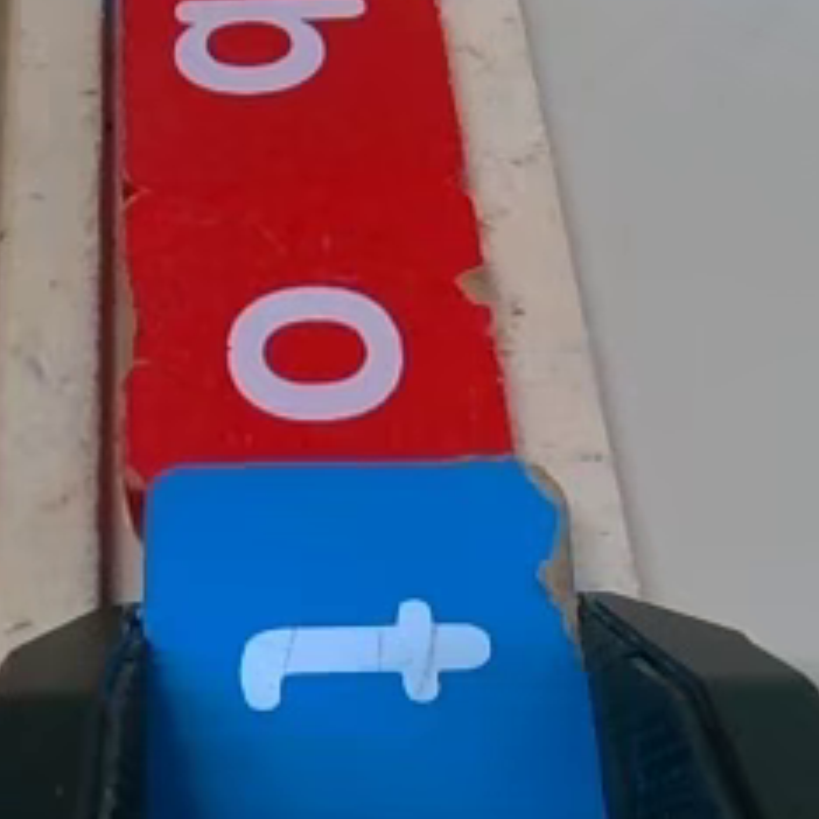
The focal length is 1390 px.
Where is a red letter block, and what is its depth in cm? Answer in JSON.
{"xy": [281, 68], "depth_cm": 12.8}
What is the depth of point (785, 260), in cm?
12.7
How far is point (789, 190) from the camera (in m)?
0.13
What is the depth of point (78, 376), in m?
0.12
